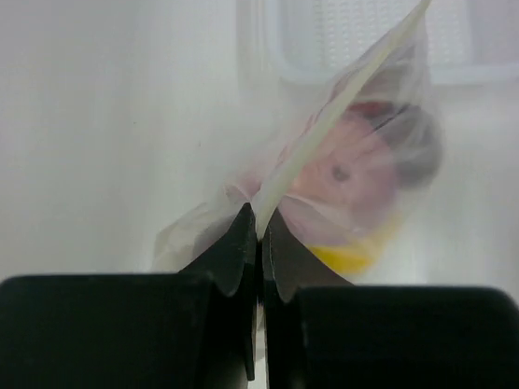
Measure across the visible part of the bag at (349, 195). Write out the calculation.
Physical span ≈ 16.4 cm
Endpoints: (286, 124), (389, 239)
Span in pixels = √((389 − 286)² + (239 − 124)²) = 154 px
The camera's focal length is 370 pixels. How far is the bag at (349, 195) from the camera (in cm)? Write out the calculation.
Distance = focal length × physical span / span in pixels = 370 × 16.4 / 154 = 39.4 cm
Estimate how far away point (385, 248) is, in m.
0.37
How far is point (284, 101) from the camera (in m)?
0.42
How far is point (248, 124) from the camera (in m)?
0.42
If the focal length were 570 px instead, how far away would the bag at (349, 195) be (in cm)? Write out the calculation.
Distance = focal length × physical span / span in pixels = 570 × 16.4 / 154 = 60.7 cm
